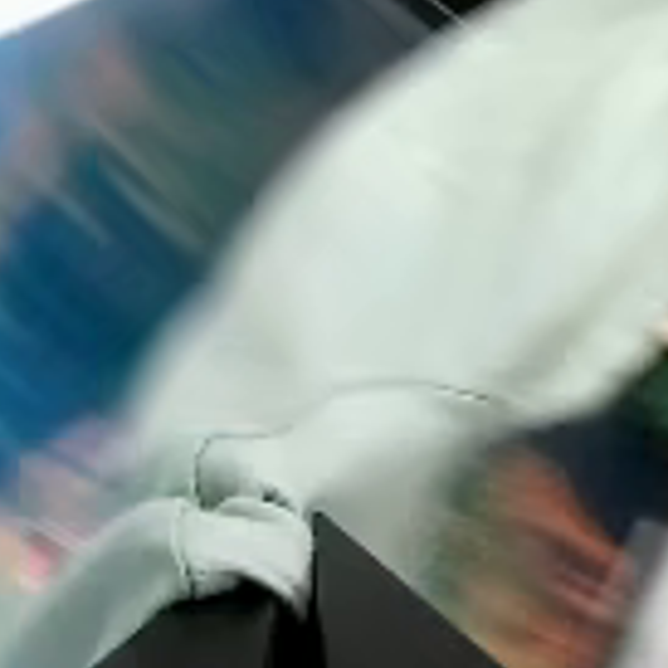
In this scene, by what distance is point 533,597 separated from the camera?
2.725ft

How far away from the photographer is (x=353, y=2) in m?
1.278

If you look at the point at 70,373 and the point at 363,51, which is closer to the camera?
the point at 70,373

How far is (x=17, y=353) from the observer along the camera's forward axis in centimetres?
83.2

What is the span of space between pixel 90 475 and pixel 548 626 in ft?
1.099

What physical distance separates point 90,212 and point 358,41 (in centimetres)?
41.3

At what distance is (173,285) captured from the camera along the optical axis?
92.3 centimetres

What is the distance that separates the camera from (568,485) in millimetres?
910

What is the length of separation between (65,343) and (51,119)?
0.248 meters

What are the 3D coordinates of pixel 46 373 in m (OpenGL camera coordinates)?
(-0.205, -0.028, -0.830)

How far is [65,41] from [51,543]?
0.529 metres

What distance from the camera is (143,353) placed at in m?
0.870

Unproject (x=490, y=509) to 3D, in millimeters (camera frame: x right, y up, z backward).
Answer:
(116, -131, -872)

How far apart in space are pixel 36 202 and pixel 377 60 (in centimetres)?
43.5

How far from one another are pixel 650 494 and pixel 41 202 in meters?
0.538

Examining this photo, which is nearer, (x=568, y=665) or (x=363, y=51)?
(x=568, y=665)

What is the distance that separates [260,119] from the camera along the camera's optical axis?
109.3cm

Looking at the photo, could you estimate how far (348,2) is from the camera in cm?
127.5

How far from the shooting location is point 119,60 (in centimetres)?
108.1

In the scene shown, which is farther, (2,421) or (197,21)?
(197,21)

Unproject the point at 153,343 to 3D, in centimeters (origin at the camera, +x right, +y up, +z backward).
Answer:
(-13.6, -0.7, -88.0)
